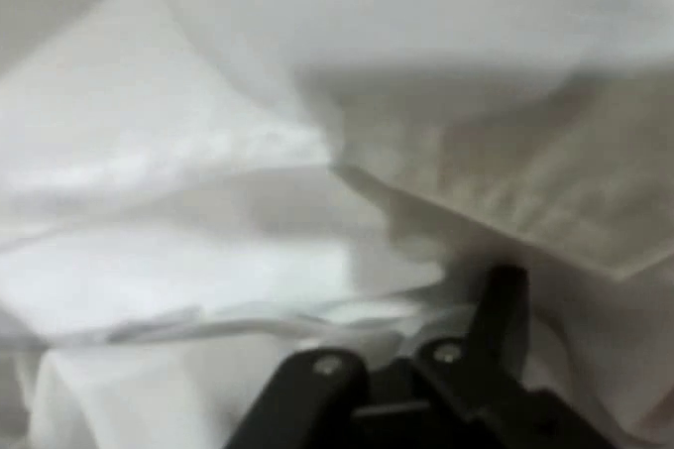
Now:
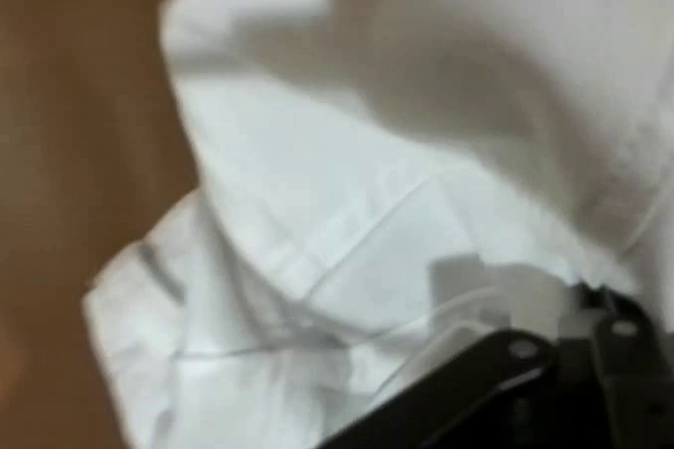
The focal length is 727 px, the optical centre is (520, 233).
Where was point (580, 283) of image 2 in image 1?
moved
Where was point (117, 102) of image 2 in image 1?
out of view
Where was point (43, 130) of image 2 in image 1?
out of view
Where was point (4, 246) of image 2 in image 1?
out of view
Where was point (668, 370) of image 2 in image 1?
on the gripper
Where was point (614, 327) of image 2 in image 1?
on the gripper
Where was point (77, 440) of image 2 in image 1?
out of view
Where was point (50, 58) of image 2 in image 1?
out of view
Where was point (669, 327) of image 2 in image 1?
moved
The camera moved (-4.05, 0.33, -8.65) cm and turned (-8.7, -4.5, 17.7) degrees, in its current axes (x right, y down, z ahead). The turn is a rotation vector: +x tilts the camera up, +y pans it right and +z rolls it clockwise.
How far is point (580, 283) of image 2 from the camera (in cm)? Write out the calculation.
Match in image 1: it moved, so can't triangulate
Estimated depth ≈ 15.7 cm
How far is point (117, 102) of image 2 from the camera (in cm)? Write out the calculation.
Match in image 1: out of view, so can't triangulate
Estimated depth ≈ 21.4 cm
